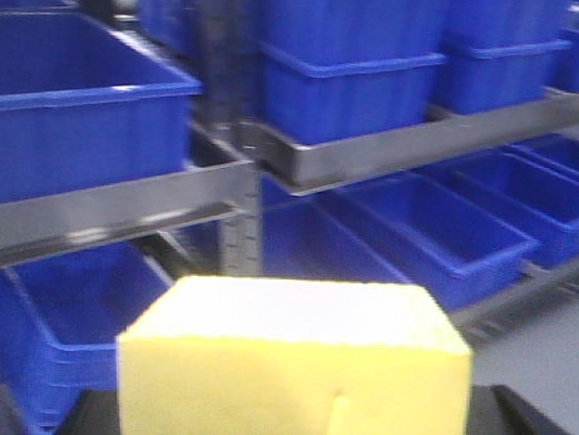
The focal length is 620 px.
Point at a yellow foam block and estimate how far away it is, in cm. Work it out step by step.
Location: (293, 420)
Edges: (120, 429), (465, 429)
Apparent span = 465 - 120 = 345 px
True span ≈ 5.1 cm
Distance from the camera = focal length * true span / apparent span = 620 * 5.1 / 345 = 9.2 cm
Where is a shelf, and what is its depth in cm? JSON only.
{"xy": [67, 221], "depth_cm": 98.5}
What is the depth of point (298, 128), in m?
1.28
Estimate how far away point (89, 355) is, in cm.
106.1
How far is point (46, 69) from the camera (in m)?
1.24
